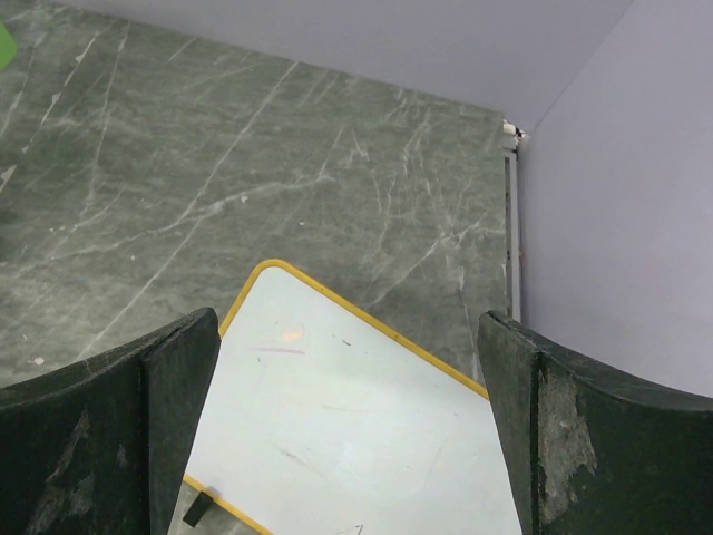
Point 291,288 appears at a camera distance of 13.8 inches.
Point 135,142 appears at a camera distance of 21.2 inches.
Point 583,214 appears at a camera distance of 19.8 inches.
Point 305,360 appears at a camera distance of 14.0 inches.
Point 442,317 appears at a camera distance of 20.4 inches.
